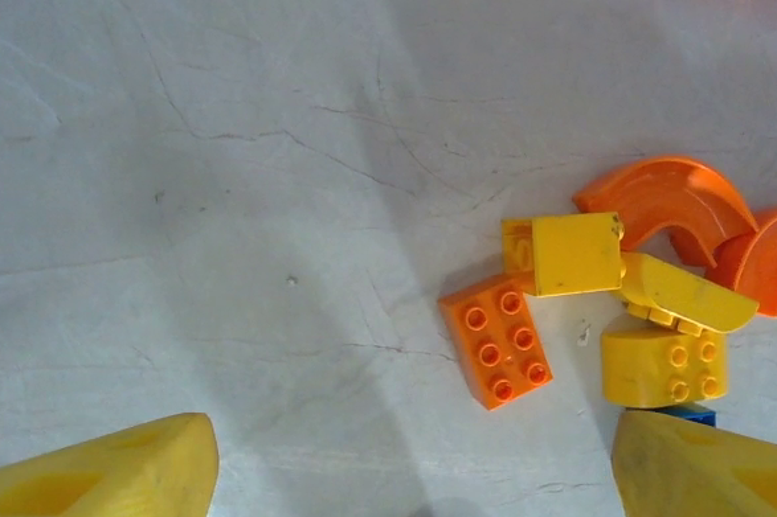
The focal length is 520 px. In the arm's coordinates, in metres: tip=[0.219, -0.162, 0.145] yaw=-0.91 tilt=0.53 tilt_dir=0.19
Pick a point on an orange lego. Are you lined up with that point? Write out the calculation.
Orange lego: pixel (489, 319)
Going straight down, the gripper lands at: (330, 334)
Gap right in the image: about 0.061 m
Gap up in the image: about 0.007 m
Image right, in the arm's axes = (cos(yaw), sin(yaw)) = (cos(-0.91), sin(-0.91)) = (0.614, -0.790)
Image up, in the arm's axes = (-sin(yaw), cos(yaw)) = (0.790, 0.614)
Move = gap right * image right + gap up * image up = 0.061 * (0.614, -0.790) + 0.007 * (0.790, 0.614) = (0.043, -0.044) m
New position = tip + move = (0.219, -0.162) + (0.043, -0.044) = (0.262, -0.206) m
Distance to move = sqrt(0.043^2 + (-0.044)^2) = 0.062 m
Lined up (within 0.02 m)? 0.062 >= 0.02, so no
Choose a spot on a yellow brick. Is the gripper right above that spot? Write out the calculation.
Yellow brick: pixel (556, 255)
Going straight down, the gripper lands at: (330, 334)
Gap right in the image: about 0.084 m
Gap up in the image: about 0.032 m
Image right, in the arm's axes = (cos(yaw), sin(yaw)) = (cos(-0.91), sin(-0.91)) = (0.614, -0.790)
Image up, in the arm's axes = (-sin(yaw), cos(yaw)) = (0.790, 0.614)
Move = gap right * image right + gap up * image up = 0.084 * (0.614, -0.790) + 0.032 * (0.790, 0.614) = (0.077, -0.047) m
New position = tip + move = (0.219, -0.162) + (0.077, -0.047) = (0.296, -0.209) m
Distance to move = sqrt(0.077^2 + (-0.047)^2) = 0.090 m
Lined up (within 0.02 m)? 0.090 >= 0.02, so no
